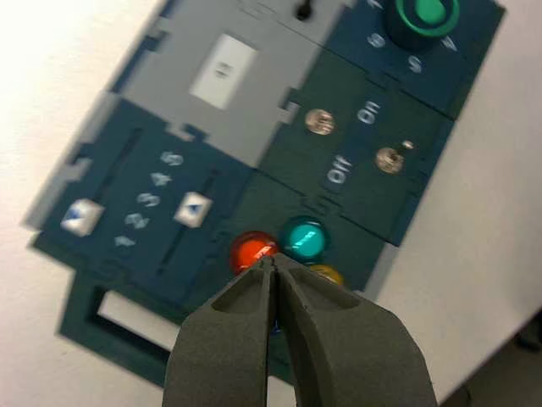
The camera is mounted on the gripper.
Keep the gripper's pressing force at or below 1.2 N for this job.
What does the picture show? A dark gripper is over a panel of blue, green and grey tiles with sliders, switches, a knob and coloured buttons, on a pale surface.
Could you estimate how far pixel <236, 371> is from the camera, in millimetres? Roughly is fine. 68mm
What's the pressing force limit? The pressing force limit is 1.2 N.
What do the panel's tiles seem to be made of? Plastic, by the look of it
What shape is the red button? The red button is round.
What's the distance to pixel <54, 294> from the camera position, in millimetres? Roughly is fine. 289mm
How far away does pixel <185, 250> sit from the point where this was shot, in millimetres? Roughly is fine. 228mm
Please tell me the depth of the green button at <303, 237> as seen from the camera. In millimetres, please. Roughly is fine. 232mm
